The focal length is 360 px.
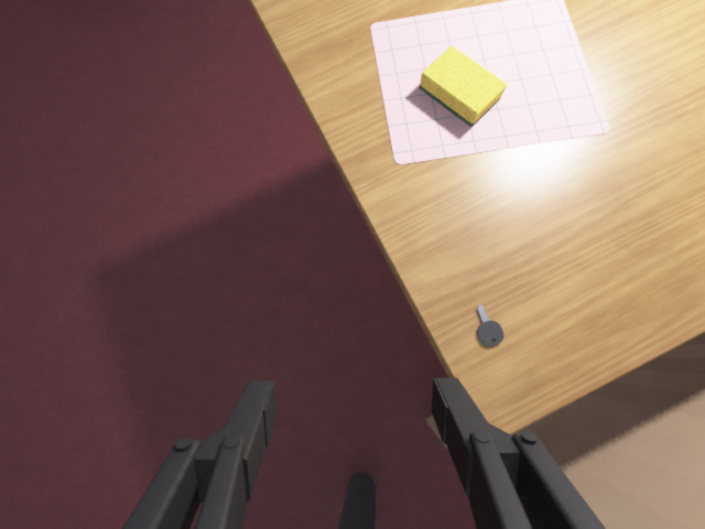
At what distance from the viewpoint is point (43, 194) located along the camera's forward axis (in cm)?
150.0

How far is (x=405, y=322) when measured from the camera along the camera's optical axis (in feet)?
4.185

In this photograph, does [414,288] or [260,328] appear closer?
[414,288]

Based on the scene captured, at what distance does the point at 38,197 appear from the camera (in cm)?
149.8

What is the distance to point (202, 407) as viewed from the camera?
1.250m

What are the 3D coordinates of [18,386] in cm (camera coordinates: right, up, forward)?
(-122.4, -44.6, 131.0)

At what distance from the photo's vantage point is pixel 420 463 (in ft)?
3.815

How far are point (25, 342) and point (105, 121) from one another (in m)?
0.956

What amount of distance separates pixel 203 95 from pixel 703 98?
165.6 centimetres

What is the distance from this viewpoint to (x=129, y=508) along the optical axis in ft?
3.891

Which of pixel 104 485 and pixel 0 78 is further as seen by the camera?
pixel 0 78

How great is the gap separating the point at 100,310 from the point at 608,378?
1.573m

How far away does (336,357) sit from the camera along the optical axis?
1.261m

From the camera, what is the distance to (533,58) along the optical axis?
1.581ft

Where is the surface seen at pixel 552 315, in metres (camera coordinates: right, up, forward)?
(0.224, -0.057, 0.400)

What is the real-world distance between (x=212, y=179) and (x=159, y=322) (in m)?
0.599

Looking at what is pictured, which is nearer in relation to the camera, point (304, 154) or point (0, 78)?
point (304, 154)
